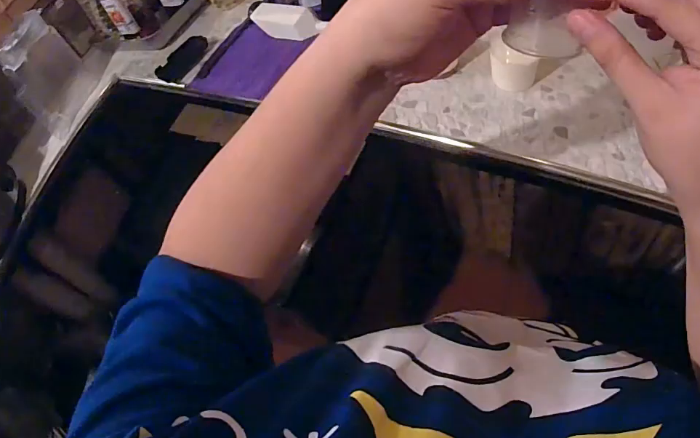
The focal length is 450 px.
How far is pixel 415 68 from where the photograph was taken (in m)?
0.220

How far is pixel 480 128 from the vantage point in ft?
1.757

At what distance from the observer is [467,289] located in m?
1.670

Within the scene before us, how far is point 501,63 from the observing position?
53.4cm

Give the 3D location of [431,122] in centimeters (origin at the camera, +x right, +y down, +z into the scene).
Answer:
(10.3, -12.4, 55.7)

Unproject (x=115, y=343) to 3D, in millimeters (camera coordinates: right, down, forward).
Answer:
(-136, 69, 224)

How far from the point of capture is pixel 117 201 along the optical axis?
103.5 centimetres

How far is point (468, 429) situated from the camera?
20.5cm

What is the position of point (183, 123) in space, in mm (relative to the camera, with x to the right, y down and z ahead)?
(-418, -233, 1042)

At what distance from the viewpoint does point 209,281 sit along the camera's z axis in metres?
0.289

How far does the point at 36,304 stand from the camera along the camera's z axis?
962mm

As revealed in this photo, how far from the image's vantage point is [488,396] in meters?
0.228

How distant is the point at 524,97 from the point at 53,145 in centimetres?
86.3
